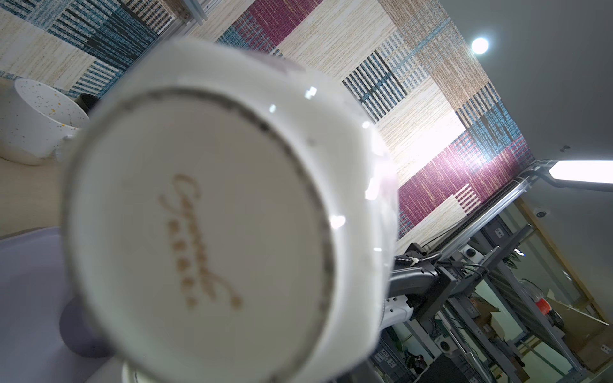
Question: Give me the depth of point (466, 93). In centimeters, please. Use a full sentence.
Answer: The distance between the lens and point (466, 93) is 66 cm.

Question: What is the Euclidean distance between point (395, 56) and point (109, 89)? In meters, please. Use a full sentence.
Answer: Point (395, 56) and point (109, 89) sit about 0.86 m from each other.

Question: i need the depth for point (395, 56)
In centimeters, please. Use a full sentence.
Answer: Looking through the camera, point (395, 56) is about 65 cm away.

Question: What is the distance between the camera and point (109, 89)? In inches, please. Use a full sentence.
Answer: Relative to the camera, point (109, 89) sits at a depth of 25 in.

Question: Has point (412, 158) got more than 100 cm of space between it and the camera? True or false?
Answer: False

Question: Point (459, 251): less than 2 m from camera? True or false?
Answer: True

